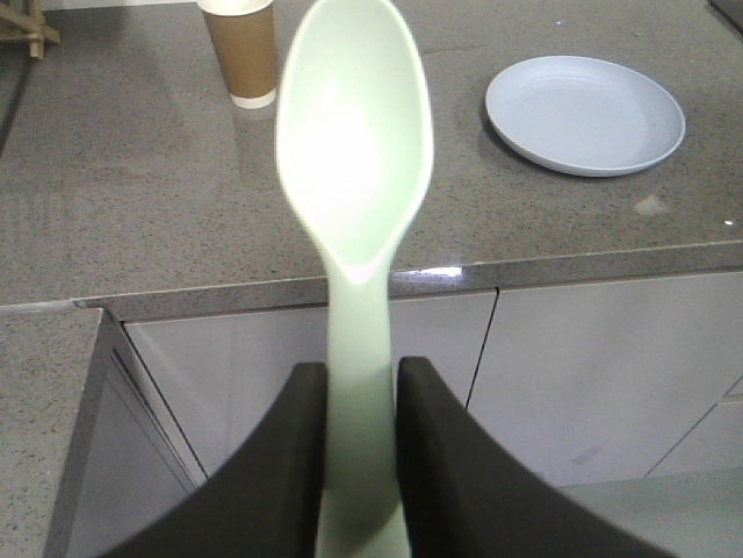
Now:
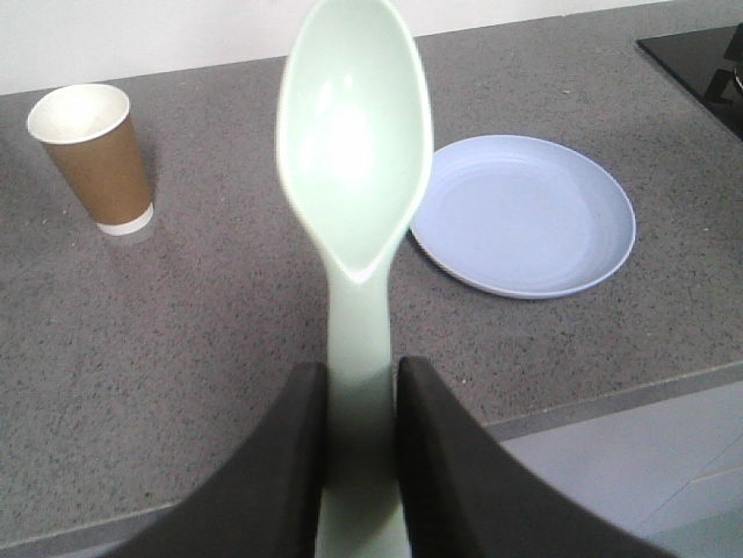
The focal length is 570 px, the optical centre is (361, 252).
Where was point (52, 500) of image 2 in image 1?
[201, 270]
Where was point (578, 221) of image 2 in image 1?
[635, 128]
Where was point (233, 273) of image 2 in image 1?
hidden
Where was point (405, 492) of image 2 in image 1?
on the gripper
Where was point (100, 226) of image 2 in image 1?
[234, 98]
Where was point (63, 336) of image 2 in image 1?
[206, 171]
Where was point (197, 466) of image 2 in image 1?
[309, 261]
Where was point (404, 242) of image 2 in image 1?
[481, 132]
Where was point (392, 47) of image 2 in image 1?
moved
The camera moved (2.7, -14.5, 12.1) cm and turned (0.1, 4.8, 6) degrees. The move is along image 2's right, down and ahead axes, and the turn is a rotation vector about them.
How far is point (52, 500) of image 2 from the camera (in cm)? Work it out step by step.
Match in image 1: (201, 270)
Lens distortion: small
Corrected for the turn = (201, 270) rotated by (-0.1, -4.8, -6) degrees = (151, 291)
Disparity in y = 291 - 500 = -209 px
Pixels from centre = 291 - 252 = 39 px
Depth = (focal length × move down - pixels from centre × move ahead) / disparity = (570 × (-14.5) - 39 × 12.1) / (-209) = (-8265 - 471.9) / (-209) = -8736.9 / (-209) = 41.8 cm
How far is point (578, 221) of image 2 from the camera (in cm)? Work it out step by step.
Match in image 1: (635, 128)
Lens distortion: small
Corrected for the turn = (635, 128) rotated by (-0.1, -4.8, -6) degrees = (565, 109)
Disparity in y = 109 - 221 = -112 px
Pixels from centre = 109 - 252 = -143 px
Depth = (focal length × move down - pixels from centre × move ahead) / disparity = (570 × (-14.5) - (-143) × 12.1) / (-112) = (-8265 - (-1730.3)) / (-112) = -6534.7 / (-112) = 58.3 cm
